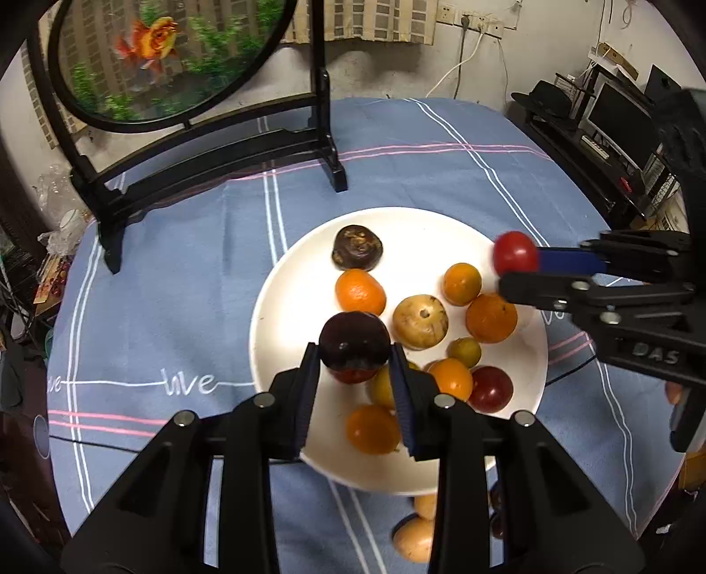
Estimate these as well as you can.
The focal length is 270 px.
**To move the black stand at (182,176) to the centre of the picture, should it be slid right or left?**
right

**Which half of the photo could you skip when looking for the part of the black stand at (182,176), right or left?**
right

